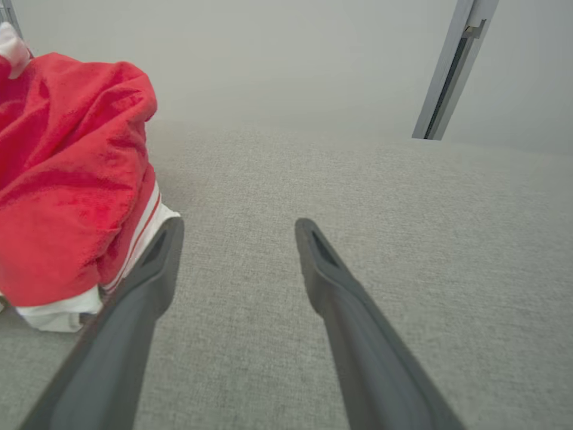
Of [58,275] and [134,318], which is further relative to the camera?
[58,275]

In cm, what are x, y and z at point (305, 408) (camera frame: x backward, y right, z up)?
(-14.8, 0.9, -9.6)

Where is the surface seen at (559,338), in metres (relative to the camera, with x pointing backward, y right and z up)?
(-0.188, 0.162, -0.073)

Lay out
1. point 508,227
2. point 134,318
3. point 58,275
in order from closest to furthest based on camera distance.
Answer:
point 134,318 < point 58,275 < point 508,227

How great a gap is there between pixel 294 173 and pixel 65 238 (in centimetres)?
21.9

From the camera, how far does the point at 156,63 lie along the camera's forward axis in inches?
25.51

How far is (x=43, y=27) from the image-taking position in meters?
0.601

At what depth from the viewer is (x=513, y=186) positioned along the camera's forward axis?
0.318 metres

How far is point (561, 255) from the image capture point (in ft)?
0.794

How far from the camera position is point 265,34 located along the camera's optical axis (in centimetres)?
60.9

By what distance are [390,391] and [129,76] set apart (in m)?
0.242

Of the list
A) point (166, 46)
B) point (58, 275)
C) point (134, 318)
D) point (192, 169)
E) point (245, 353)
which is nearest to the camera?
point (134, 318)

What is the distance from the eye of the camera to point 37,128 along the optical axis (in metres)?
0.166

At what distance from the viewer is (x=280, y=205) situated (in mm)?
265

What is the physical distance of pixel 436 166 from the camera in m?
0.339

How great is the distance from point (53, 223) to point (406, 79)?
706mm

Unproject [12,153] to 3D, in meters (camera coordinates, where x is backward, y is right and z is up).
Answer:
(-0.154, -0.167, 0.038)

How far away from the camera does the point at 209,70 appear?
2.146 feet

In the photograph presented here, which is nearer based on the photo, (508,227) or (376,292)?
(376,292)

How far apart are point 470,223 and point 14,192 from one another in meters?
0.330

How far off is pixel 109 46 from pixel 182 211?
25.12 inches

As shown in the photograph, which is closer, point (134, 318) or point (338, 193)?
point (134, 318)

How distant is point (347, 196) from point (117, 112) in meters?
0.204
